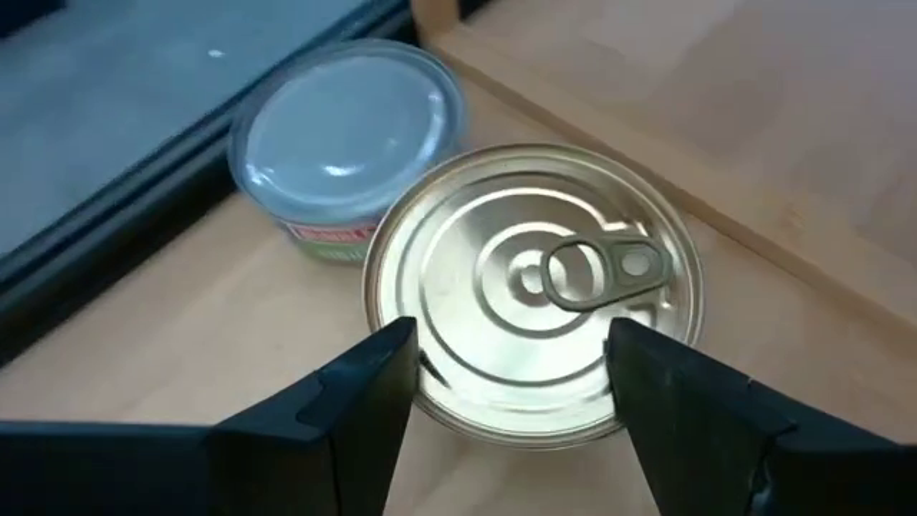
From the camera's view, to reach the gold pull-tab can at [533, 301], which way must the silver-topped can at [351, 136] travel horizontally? Right
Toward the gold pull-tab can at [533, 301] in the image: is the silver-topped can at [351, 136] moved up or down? Down
